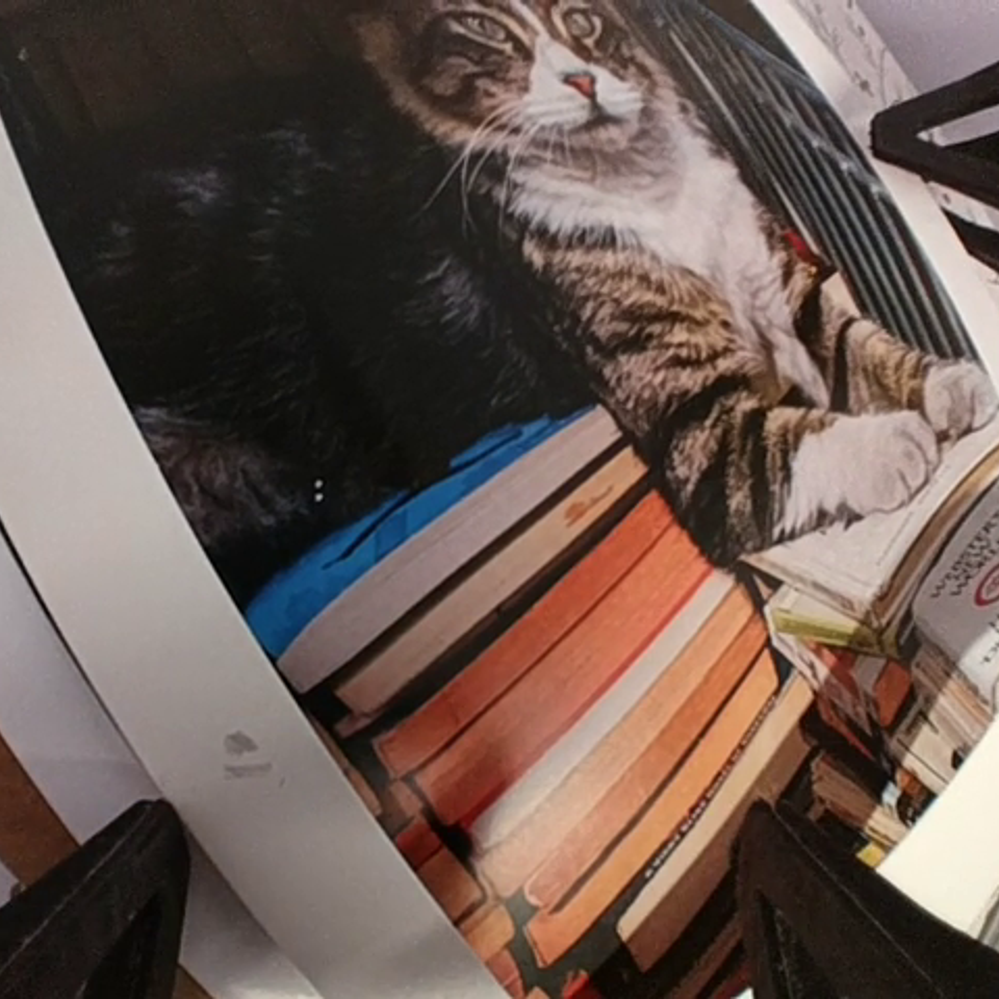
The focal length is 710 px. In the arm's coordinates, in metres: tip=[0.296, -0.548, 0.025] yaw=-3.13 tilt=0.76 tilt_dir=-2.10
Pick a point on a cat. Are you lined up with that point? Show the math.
Cat: at (479, 227)
Going straight down, the gripper lands at: (408, 816)
Offset right in the picture: about 0.014 m
Offset up in the picture: about 0.110 m
Picture right, in the arm's axes = (cos(yaw), sin(yaw)) = (cos(-3.13), sin(-3.13)) = (-1.000, -0.012)
Picture up, in the arm's axes = (-sin(yaw), cos(yaw)) = (0.012, -1.000)
Move = offset right * picture right + offset up * picture up = 0.014 * (-1.000, -0.012) + 0.110 * (0.012, -1.000) = (-0.013, -0.110) m
Target = tip + move = (0.296, -0.548) + (-0.013, -0.110) = (0.283, -0.658) m
Distance to move = sqrt((-0.013)^2 + (-0.110)^2) = 0.111 m
Lined up (within 0.02 m)? 0.111 >= 0.02, so no
